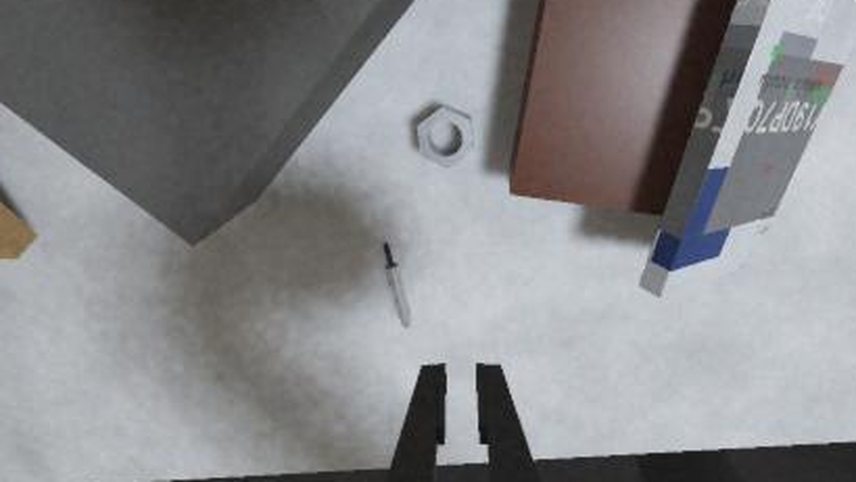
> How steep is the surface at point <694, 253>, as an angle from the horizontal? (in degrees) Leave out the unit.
38
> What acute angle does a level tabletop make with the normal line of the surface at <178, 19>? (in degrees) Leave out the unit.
90
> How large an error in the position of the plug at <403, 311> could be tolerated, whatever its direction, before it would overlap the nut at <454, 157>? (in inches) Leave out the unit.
2.2
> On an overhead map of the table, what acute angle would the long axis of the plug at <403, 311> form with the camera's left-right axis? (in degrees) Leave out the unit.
78
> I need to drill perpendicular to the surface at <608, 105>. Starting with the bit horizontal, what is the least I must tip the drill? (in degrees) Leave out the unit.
90
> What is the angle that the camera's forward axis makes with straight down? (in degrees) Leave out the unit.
25
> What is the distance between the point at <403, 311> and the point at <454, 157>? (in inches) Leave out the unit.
3.9
